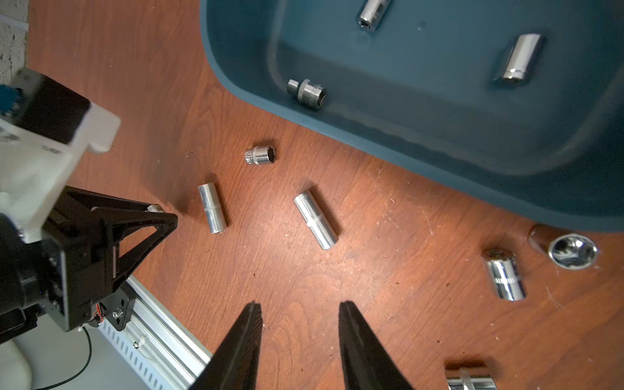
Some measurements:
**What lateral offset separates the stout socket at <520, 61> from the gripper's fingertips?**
Centering the tool tip on the stout socket at <520, 61> calls for a sideways translation of 0.116 m right.

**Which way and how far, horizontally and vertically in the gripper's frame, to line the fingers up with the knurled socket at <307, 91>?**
To line the gripper up with the knurled socket at <307, 91> in its own frame, it should move 0.001 m right and 0.078 m up.

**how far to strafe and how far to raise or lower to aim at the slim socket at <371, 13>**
To line the gripper up with the slim socket at <371, 13>, it should move 0.043 m right and 0.122 m up.

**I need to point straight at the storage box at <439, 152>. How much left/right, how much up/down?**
The gripper is lined up with the storage box at <439, 152> once it moves 0.090 m right and 0.045 m up.

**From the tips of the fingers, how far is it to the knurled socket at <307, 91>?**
Straight-line range from the fingertips to the knurled socket at <307, 91>: 0.138 m.

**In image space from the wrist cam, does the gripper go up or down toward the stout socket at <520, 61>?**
To point straight at the stout socket at <520, 61>, the robot's hand shifts in its camera picture up.

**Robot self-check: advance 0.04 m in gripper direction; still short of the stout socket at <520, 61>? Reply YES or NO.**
YES.

